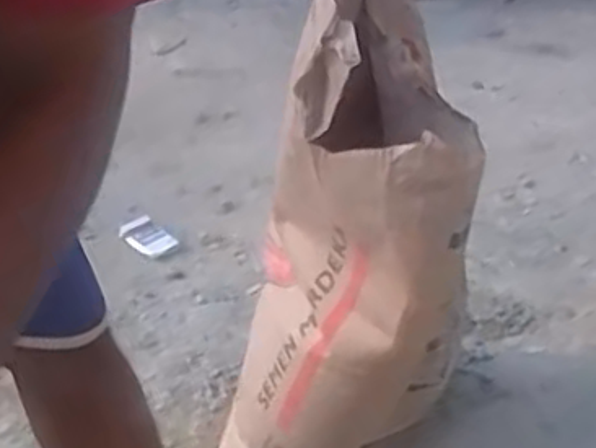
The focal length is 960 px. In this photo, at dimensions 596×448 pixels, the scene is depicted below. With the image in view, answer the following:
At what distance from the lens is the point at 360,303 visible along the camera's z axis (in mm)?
1009

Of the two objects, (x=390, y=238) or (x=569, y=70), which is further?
(x=569, y=70)

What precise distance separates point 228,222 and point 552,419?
78.0cm

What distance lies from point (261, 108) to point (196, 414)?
106.5cm

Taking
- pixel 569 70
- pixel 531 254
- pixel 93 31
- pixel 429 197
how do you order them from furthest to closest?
pixel 569 70
pixel 531 254
pixel 429 197
pixel 93 31

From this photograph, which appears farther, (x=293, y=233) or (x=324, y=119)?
(x=293, y=233)

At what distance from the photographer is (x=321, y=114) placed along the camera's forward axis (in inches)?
36.00

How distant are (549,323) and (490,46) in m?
1.144

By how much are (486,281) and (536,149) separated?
505mm

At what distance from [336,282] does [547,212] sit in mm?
865

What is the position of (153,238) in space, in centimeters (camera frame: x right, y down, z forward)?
(-26.6, 2.7, 176.4)

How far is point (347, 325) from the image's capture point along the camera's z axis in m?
1.032

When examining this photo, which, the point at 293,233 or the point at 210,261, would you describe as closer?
the point at 293,233

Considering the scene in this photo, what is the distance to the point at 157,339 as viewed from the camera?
60.72 inches

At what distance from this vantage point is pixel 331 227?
1026mm

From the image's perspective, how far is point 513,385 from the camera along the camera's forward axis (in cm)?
134.5

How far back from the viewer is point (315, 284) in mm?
1067

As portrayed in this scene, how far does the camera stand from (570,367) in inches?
53.77

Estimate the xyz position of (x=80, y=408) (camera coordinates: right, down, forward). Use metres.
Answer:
(-0.203, 0.171, 0.899)

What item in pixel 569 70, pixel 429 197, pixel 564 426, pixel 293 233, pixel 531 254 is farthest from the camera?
pixel 569 70

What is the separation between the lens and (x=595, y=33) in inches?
95.82

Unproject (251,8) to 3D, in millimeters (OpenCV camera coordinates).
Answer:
(-124, -573, 2530)

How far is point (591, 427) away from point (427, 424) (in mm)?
208
